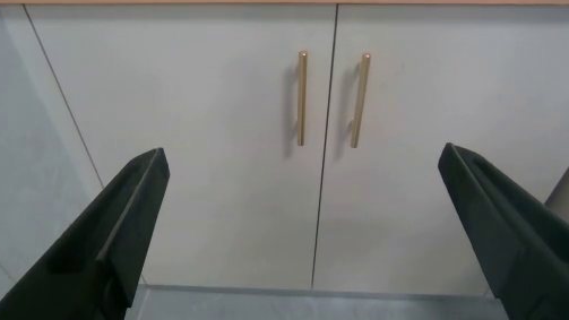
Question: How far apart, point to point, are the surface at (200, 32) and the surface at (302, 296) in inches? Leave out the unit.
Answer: 29.1

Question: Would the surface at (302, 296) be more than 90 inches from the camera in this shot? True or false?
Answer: False

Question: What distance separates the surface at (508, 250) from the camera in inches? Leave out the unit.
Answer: 3.4

